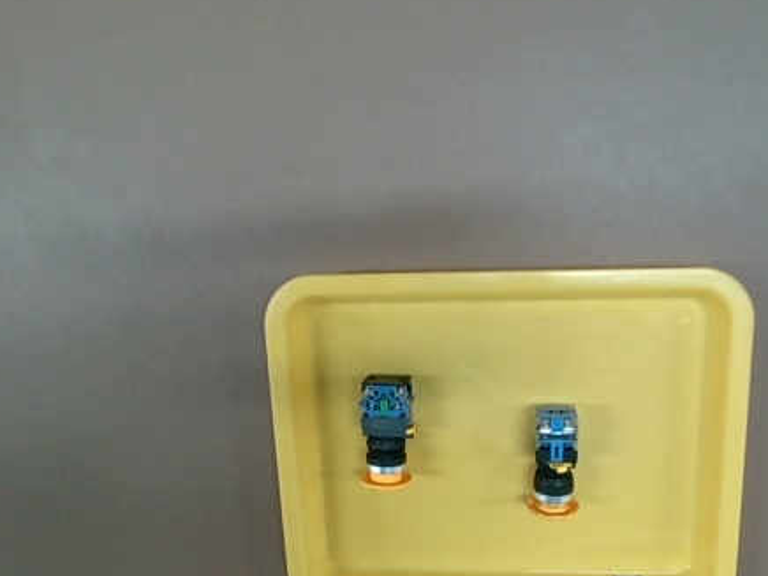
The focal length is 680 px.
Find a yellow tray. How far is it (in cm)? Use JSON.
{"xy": [640, 347], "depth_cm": 48.6}
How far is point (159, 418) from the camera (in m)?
0.530
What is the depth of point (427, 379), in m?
0.505
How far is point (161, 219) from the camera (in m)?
0.496
